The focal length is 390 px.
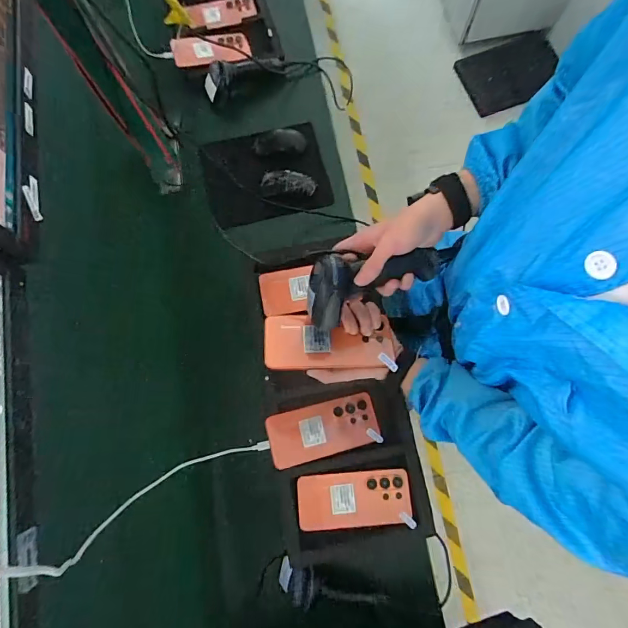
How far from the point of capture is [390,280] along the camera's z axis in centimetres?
47.2

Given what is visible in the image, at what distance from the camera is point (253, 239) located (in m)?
0.767

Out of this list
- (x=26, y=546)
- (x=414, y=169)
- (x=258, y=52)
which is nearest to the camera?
(x=26, y=546)

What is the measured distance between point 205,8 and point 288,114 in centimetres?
30.5

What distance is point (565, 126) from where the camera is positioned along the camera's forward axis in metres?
0.310

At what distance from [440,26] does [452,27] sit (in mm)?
49

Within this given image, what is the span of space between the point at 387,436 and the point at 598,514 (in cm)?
32.1

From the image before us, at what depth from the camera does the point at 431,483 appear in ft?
4.287

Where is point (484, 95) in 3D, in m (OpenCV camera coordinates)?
(0.675, -0.864, 1.534)

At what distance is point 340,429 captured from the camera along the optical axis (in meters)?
0.607

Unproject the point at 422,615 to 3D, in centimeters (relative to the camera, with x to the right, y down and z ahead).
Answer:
(16.5, 45.9, 59.1)

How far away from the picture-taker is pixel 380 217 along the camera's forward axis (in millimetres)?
1600

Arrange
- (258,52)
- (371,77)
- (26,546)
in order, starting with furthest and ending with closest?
(371,77), (258,52), (26,546)

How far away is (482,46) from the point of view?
4.789 ft

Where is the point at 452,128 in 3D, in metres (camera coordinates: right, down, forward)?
(0.574, -0.770, 1.612)

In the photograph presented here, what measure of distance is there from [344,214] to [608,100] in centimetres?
54.4

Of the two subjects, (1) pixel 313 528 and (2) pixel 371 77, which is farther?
(2) pixel 371 77

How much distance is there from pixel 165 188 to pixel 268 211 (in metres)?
0.216

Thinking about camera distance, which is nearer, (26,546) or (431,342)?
(26,546)

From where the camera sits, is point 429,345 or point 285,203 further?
point 285,203

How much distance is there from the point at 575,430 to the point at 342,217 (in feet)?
1.916

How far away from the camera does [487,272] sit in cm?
39.3

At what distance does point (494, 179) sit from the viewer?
413mm
